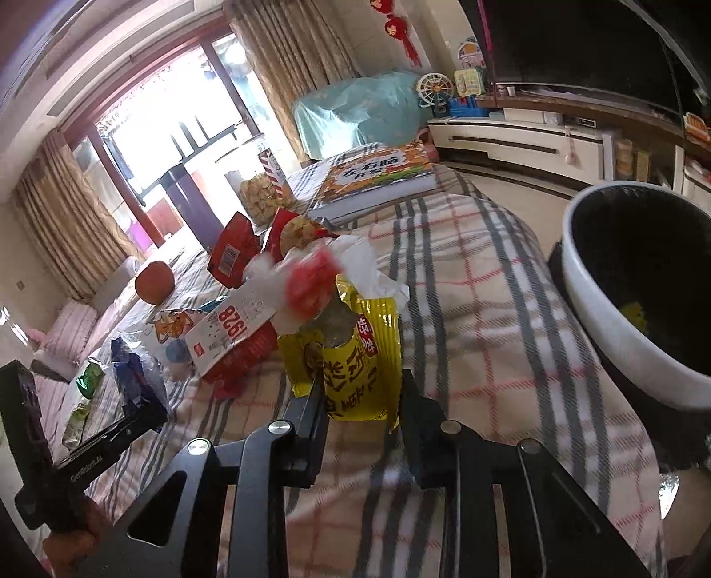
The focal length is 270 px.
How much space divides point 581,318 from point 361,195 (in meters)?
0.261

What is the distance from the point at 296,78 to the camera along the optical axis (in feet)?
5.881

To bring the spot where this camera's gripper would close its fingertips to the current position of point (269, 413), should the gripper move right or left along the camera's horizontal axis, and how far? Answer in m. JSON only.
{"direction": "left", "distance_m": 0.063}

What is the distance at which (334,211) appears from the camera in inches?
12.51

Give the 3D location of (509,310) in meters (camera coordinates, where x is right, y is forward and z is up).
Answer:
(0.081, 0.135, -0.003)

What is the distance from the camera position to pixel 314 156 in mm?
2074

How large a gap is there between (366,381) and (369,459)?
5.3cm

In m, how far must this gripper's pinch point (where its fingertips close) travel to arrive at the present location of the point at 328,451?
0.045

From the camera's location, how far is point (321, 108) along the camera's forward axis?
167.7 centimetres

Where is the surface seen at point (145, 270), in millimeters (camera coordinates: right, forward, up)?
(-433, 420, 69)

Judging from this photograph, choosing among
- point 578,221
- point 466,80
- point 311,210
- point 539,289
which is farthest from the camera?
point 466,80

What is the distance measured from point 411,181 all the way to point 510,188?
1208mm

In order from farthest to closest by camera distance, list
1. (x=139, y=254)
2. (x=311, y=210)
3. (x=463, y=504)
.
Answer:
(x=139, y=254), (x=311, y=210), (x=463, y=504)

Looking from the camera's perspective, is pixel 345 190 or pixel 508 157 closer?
pixel 345 190

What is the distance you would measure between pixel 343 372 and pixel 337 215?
0.263m

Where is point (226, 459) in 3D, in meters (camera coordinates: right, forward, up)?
(-0.041, 0.066, -0.046)

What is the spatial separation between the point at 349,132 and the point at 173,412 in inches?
71.36

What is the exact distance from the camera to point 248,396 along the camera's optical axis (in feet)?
0.601

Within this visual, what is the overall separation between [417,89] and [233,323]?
6.252ft

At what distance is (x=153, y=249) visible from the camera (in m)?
2.089

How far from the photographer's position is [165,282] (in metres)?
0.448

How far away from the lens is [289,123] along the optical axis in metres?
1.979

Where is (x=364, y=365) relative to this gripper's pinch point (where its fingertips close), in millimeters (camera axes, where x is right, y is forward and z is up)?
(0, -32, 15)

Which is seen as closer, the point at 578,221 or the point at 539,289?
the point at 539,289

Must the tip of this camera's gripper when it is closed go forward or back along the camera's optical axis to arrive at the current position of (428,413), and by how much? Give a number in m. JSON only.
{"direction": "back", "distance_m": 0.045}

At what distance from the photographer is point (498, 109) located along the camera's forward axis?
42.52 inches

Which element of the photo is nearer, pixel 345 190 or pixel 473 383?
pixel 473 383
